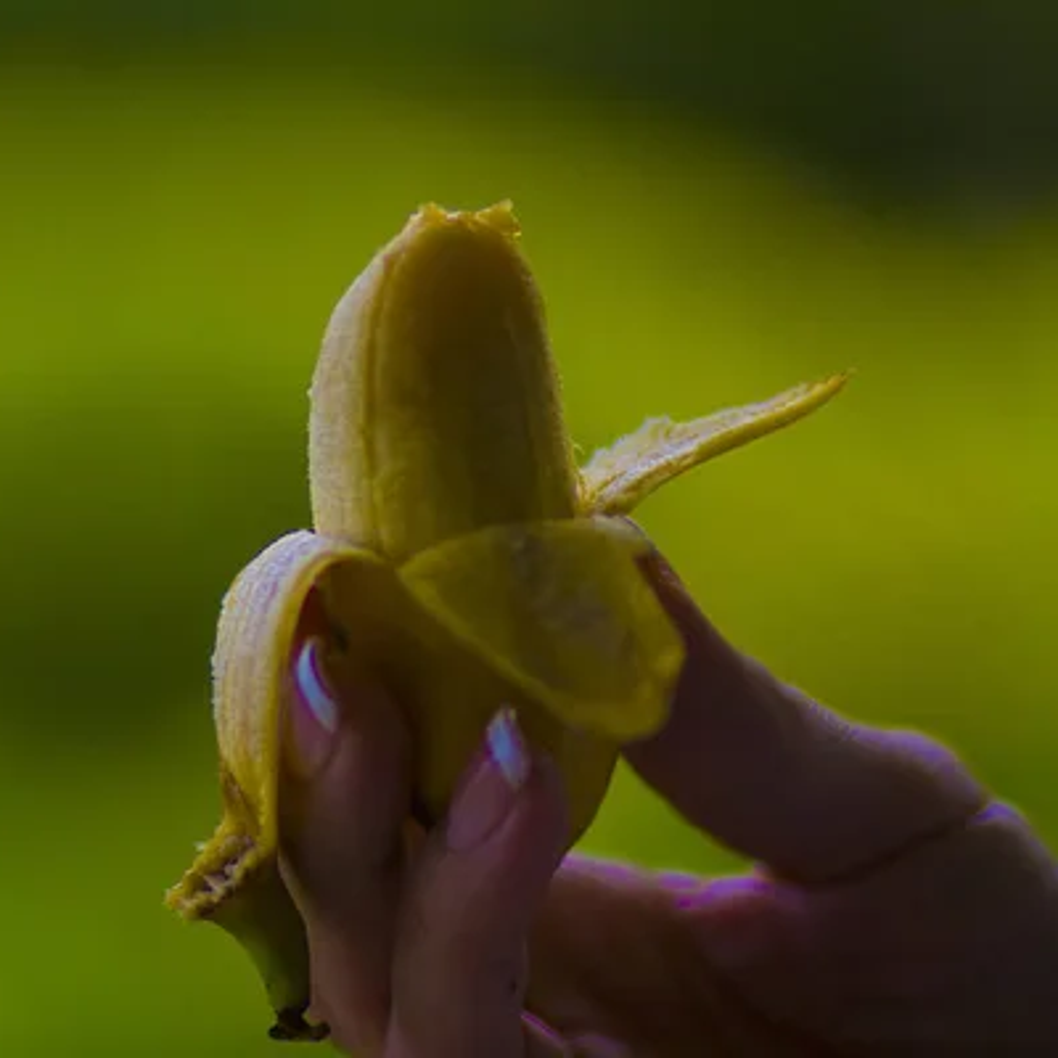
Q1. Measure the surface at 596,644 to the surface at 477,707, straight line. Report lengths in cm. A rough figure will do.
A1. 2 cm

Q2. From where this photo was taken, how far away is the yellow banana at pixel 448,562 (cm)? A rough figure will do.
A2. 37 cm

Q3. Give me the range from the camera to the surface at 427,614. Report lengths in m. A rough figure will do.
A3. 0.37 m

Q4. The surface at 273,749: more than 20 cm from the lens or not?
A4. Yes

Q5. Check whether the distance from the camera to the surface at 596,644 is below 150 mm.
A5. No

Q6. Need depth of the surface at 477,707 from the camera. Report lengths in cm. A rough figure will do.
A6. 38 cm

